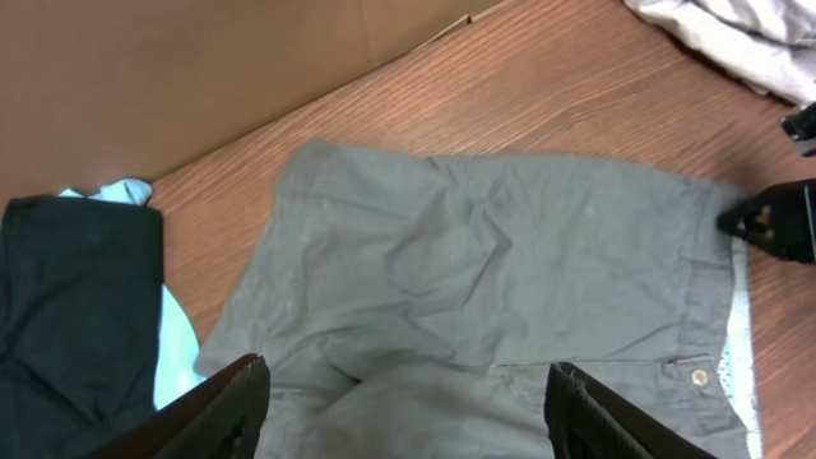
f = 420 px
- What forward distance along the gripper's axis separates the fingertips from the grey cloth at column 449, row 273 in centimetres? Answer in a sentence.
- Looking down the gripper's axis, the fingertips are behind the grey cloth by 30.0 cm.
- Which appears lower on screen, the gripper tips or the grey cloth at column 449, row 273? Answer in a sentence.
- In the photo, the gripper tips appear lower than the grey cloth at column 449, row 273.
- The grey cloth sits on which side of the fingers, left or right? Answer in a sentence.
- Aligning the TCP with the grey cloth requires a shift to the right.
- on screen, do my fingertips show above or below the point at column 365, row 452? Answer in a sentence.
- In the 2D image, the fingertips are above the point at column 365, row 452.
